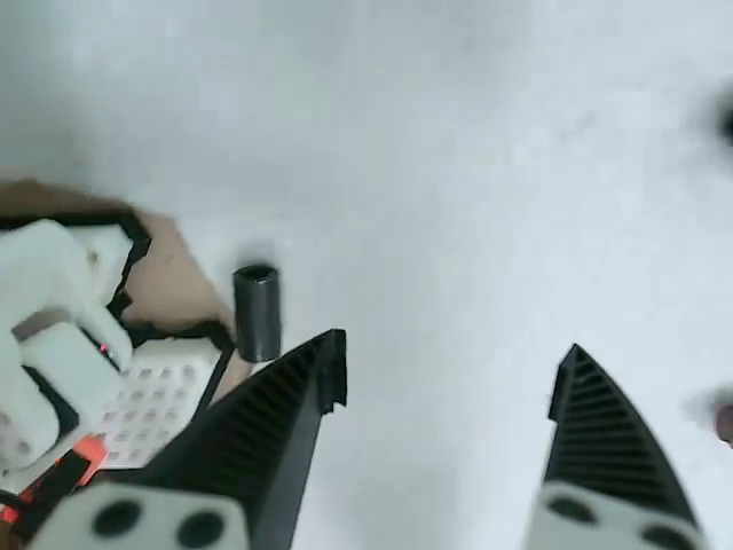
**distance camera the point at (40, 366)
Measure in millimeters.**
From the lens, the point at (40, 366) is about 154mm away.

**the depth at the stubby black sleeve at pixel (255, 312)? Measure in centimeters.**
Relative to the camera, the stubby black sleeve at pixel (255, 312) sits at a depth of 19.1cm.

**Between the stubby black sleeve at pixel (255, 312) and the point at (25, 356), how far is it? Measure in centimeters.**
Between the point at (25, 356) and the stubby black sleeve at pixel (255, 312), the distance is 7.1cm.

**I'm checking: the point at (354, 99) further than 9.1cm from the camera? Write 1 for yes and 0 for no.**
1

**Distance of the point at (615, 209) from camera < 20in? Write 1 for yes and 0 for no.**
1

